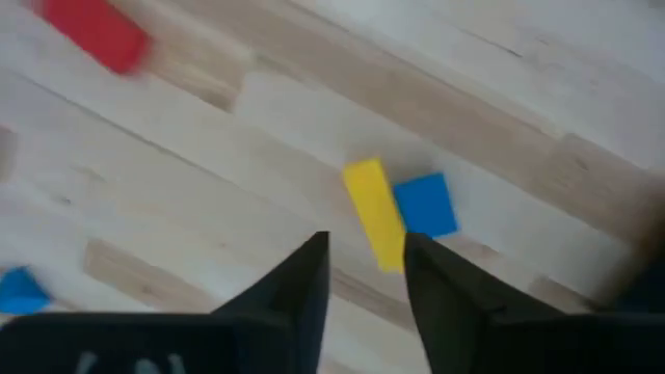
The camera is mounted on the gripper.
**Question:** Which way should the wrist camera pan, right or left, to push the red block @ (102, 31) out of the image soonest?
**Answer:** right

**Question:** If the photo is revealed on screen with a downward wipe, which of the blue block @ (421, 193) or the red block @ (102, 31) shows up first?
**Answer:** the red block

**Question:** Suppose the image is cut down the middle and the two halves trade places. Would the red block @ (102, 31) then sit in the right-hand half?
**Answer:** yes

**Question:** Would at least one of these be false in the camera view: 'the blue block @ (421, 193) is left of the gripper', 'the gripper is right of the blue block @ (421, 193)'?
**Answer:** yes

**Question:** Scanning this photo from bottom to top, which do you reach first, the red block @ (102, 31) or the blue block @ (421, 193)?
**Answer:** the blue block

